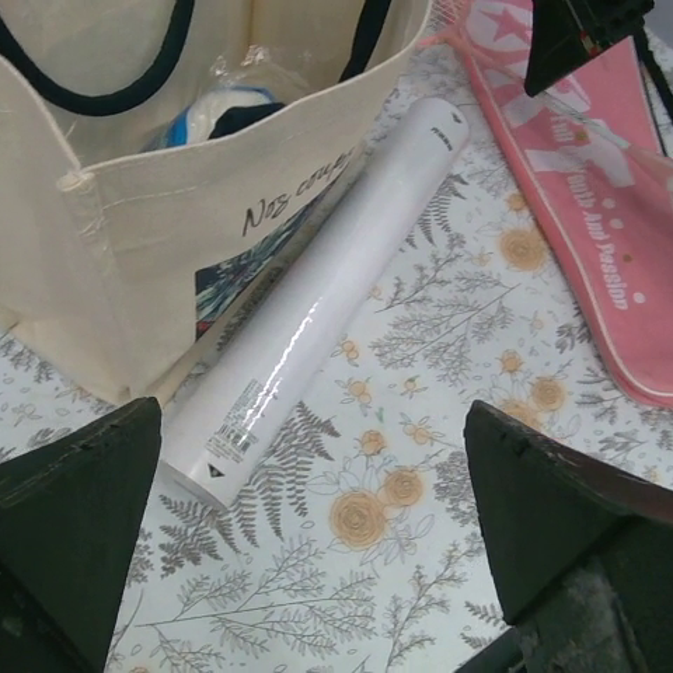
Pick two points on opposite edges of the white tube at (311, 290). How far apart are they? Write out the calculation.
Actual size ≈ 6.1 cm
Edge pixels: (286, 273), (350, 318)
Size in pixels = √((350 − 286)² + (318 − 273)²) = 78 px
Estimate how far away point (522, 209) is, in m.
0.525
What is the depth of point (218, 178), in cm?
22.6
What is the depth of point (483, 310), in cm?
47.3
